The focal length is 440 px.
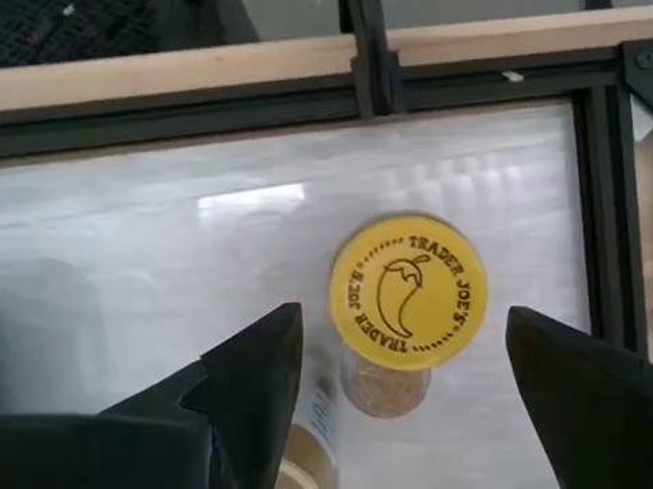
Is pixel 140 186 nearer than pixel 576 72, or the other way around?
pixel 576 72

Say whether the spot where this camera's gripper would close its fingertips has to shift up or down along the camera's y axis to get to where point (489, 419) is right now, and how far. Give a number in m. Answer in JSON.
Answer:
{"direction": "down", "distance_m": 0.079}

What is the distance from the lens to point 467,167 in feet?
0.76

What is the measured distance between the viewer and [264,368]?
78 millimetres

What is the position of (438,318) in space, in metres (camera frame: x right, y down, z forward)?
(0.034, 0.023, 0.132)

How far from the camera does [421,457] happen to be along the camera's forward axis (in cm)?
24.2

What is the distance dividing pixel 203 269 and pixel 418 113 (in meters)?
0.14

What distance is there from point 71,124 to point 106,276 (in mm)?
80

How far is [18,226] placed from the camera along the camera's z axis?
0.25 m

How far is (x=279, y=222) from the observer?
0.24 m

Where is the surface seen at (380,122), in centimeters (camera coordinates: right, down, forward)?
(2.9, -6.5, 23.3)

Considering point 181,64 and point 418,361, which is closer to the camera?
point 418,361

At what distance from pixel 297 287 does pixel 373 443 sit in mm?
98

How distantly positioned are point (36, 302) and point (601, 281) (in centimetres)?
30.4

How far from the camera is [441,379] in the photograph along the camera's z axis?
239 mm

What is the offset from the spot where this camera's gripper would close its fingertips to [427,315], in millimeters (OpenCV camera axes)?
(10, 3, 25)

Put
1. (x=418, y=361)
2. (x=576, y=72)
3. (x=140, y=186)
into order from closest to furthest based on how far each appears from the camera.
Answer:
1. (x=418, y=361)
2. (x=576, y=72)
3. (x=140, y=186)

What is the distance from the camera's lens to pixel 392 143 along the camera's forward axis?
0.23 meters

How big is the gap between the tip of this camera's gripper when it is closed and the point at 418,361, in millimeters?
33

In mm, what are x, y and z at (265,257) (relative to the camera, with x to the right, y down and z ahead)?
(-32, 7, 241)

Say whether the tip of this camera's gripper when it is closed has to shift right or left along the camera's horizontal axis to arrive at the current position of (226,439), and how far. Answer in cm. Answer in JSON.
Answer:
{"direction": "left", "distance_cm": 3.5}

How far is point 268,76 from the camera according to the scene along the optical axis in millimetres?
229

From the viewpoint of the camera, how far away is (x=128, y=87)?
0.768ft

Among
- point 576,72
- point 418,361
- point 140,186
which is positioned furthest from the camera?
point 140,186

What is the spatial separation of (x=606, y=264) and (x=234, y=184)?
201 millimetres

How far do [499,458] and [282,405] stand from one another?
0.20 meters

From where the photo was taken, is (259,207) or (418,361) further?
(259,207)
